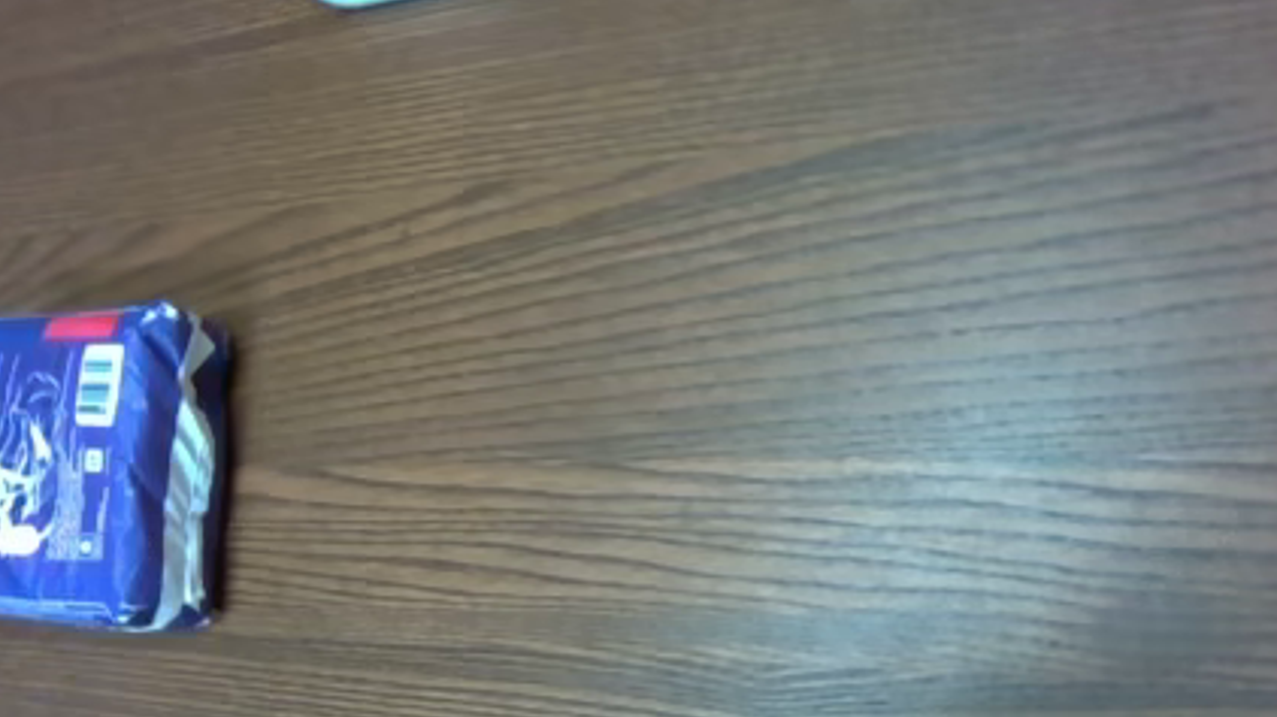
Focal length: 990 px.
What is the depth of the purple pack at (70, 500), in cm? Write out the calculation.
True size ≈ 12.4 cm
Edge pixels: (59, 620), (87, 316)
Size in pixels = √((87 − 59)² + (620 − 316)²) = 305 px
Depth = focal length × true size / size in pixels = 990 × 12.4 / 305 = 40.2 cm
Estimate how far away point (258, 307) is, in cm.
44.5
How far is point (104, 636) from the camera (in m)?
0.449
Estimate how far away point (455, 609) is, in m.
0.392
